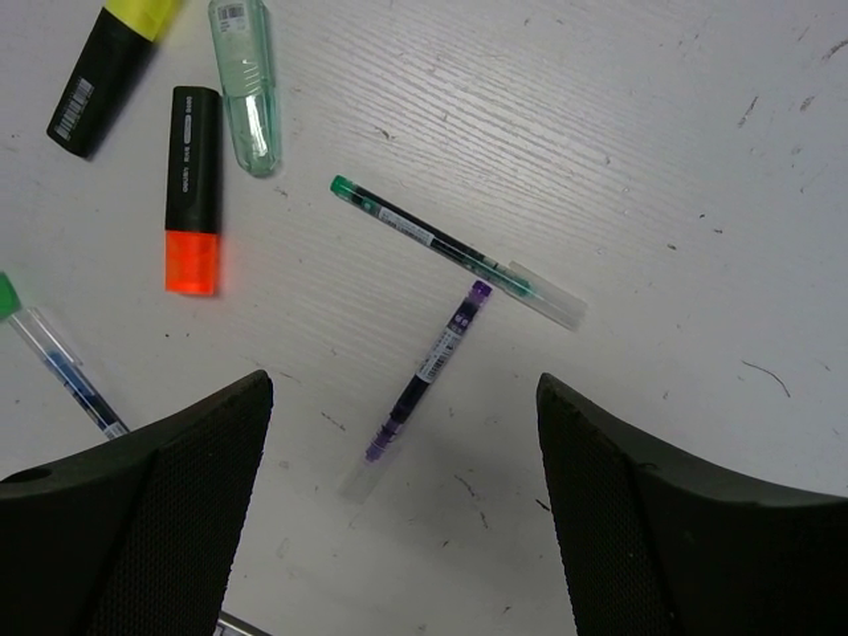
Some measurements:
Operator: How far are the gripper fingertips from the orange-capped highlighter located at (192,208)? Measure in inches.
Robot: 7.0
